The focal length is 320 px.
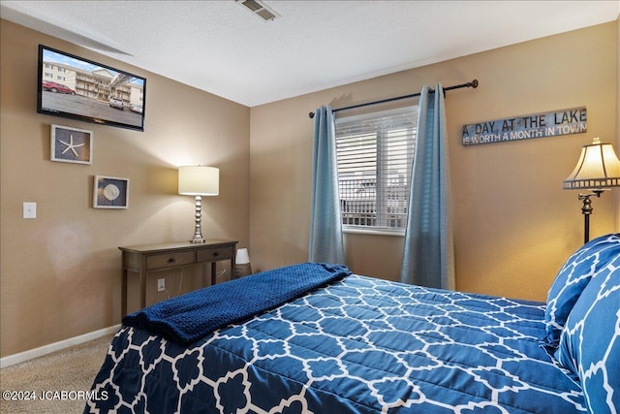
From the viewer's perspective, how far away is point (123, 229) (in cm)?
298

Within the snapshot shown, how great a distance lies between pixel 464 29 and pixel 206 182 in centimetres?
257

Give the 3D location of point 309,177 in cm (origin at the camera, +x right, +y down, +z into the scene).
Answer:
(-1, -34, 374)

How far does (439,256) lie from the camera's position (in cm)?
279

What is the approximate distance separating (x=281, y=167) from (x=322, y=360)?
123 inches

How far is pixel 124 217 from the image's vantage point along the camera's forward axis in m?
2.98

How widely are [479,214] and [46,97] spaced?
3527 mm

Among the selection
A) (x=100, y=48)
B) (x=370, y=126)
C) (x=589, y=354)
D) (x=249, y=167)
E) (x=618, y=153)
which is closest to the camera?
(x=589, y=354)

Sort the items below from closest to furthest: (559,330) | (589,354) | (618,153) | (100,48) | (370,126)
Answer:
(589,354)
(559,330)
(618,153)
(100,48)
(370,126)

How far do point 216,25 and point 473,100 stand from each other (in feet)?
7.16

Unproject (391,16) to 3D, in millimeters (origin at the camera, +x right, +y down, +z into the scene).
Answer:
(585, -1357, 2307)

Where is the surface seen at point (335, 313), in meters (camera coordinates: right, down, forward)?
(0.12, 0.49, 1.48)

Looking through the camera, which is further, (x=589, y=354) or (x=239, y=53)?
(x=239, y=53)

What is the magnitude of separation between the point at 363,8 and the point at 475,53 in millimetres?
1196

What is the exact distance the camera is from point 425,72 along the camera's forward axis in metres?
3.02

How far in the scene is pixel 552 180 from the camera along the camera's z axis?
2.45 metres

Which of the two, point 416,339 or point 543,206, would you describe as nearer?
point 416,339

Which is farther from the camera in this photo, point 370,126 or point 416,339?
point 370,126

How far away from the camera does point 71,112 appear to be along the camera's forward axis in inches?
100

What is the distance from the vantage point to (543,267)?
8.13 feet

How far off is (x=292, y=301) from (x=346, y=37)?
2092 millimetres

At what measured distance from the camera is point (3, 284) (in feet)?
7.57

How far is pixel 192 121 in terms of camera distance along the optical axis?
3551 millimetres
